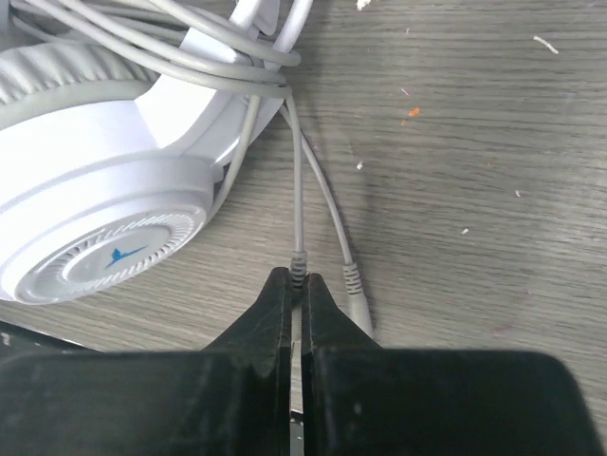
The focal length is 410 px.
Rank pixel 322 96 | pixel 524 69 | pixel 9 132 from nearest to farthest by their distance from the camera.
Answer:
pixel 9 132, pixel 524 69, pixel 322 96

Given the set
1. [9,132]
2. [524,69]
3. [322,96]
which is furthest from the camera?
[322,96]

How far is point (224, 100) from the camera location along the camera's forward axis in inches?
4.89

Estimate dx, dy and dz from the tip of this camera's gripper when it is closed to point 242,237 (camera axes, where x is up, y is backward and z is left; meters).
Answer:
(0.015, -0.047, 0.027)

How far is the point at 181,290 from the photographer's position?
0.709 ft

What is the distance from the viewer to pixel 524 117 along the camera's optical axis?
0.478 feet

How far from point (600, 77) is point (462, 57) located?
1.78 inches

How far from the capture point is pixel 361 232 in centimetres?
17.6

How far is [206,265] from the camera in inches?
8.16

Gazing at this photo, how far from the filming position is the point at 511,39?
0.466ft

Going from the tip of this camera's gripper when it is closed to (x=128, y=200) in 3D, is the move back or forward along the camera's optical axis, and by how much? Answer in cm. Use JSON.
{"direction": "back", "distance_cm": 2.6}

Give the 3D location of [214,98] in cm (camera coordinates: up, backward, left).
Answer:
(3.8, -12.1, 2.6)

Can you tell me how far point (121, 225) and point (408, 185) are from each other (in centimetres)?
10.7

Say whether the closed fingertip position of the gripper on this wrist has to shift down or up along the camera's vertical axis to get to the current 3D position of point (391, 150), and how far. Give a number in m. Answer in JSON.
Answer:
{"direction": "up", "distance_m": 0.051}

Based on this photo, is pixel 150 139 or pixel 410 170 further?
pixel 410 170

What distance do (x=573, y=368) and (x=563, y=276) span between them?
0.038 m

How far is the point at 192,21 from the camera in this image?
0.112 meters

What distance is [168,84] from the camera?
0.392 ft

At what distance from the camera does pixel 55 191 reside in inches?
4.46

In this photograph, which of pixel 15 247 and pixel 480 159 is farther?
pixel 480 159

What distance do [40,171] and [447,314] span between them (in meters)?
0.154

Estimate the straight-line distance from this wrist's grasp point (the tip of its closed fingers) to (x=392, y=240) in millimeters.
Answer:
48

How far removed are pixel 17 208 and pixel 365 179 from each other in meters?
0.120

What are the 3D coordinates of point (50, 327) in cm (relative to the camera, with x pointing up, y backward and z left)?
(-6.3, -25.9, 16.0)

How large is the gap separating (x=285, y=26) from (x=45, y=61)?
6.8 centimetres

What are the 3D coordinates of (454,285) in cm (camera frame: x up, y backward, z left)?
(-2.4, -16.8, -6.2)

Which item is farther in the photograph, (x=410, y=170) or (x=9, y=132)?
(x=410, y=170)
